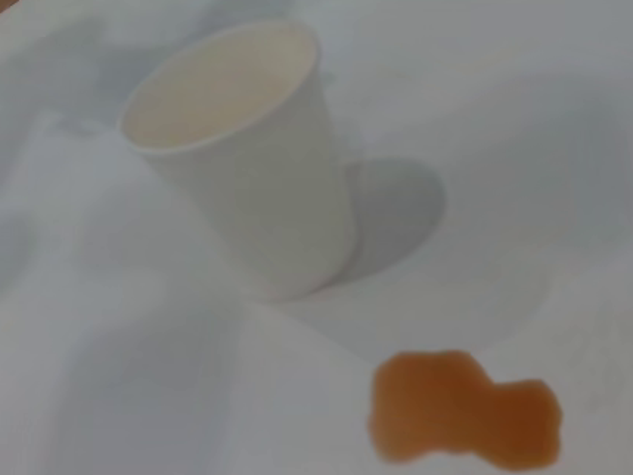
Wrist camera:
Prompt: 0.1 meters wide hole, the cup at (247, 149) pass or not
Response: yes

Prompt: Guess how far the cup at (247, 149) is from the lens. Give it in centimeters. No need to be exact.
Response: roughly 29 centimeters

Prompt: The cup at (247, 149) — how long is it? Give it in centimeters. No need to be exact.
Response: roughly 10 centimeters

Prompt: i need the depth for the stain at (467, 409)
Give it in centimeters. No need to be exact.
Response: roughly 27 centimeters

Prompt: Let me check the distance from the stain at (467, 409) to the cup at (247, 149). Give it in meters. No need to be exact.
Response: roughly 0.11 meters

